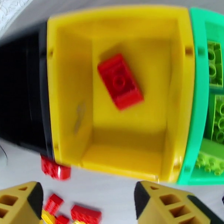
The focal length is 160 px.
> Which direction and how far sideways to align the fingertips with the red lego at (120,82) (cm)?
3.0 cm to the right
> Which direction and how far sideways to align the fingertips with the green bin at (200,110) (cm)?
7.4 cm to the right
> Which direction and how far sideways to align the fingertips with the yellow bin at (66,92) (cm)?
2.5 cm to the left
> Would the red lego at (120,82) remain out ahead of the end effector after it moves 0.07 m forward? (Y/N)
Y
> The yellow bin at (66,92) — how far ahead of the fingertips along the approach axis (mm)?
80 mm
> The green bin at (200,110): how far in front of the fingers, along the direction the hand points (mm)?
21 mm
